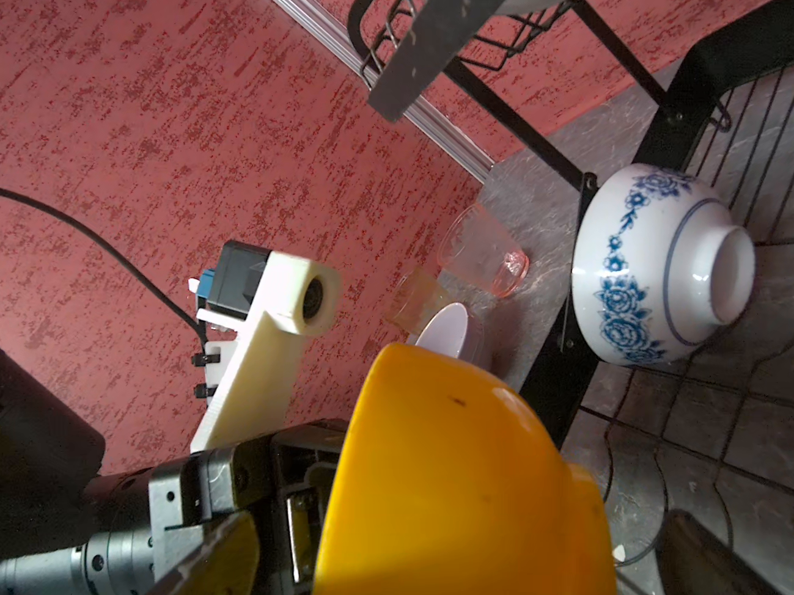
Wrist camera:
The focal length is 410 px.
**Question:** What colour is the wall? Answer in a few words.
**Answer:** Pinkish red with darker flecks

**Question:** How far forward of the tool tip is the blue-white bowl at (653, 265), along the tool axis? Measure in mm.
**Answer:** Around 130 mm to go.

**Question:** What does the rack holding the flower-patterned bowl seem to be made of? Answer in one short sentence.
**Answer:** It seems to be made of black metal.

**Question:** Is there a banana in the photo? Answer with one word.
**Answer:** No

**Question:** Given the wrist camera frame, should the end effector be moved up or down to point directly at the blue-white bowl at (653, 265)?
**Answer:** Up.

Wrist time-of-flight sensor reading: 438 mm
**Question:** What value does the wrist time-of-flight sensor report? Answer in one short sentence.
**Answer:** The wrist time-of-flight sensor reports 438 mm.

